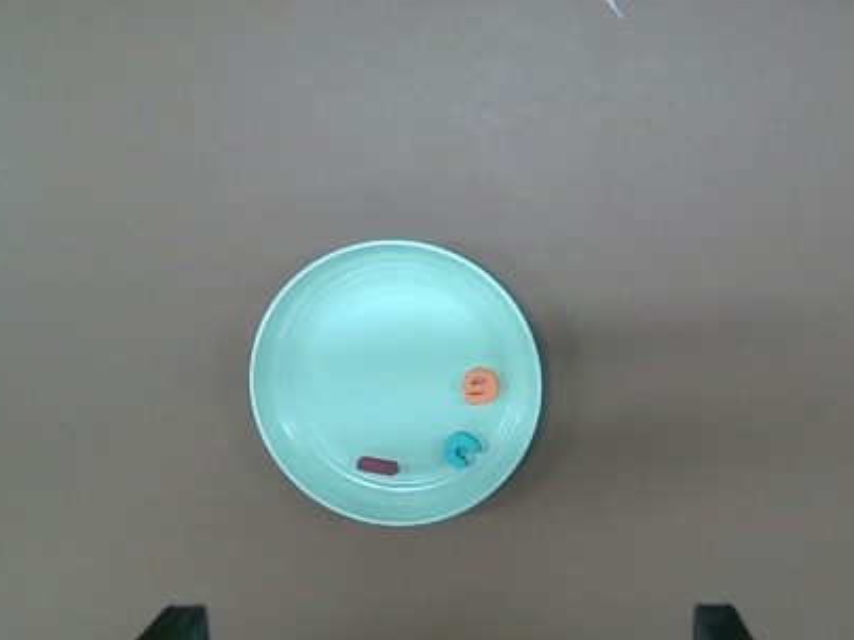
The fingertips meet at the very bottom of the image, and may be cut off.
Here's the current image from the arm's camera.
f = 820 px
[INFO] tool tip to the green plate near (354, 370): 424 mm
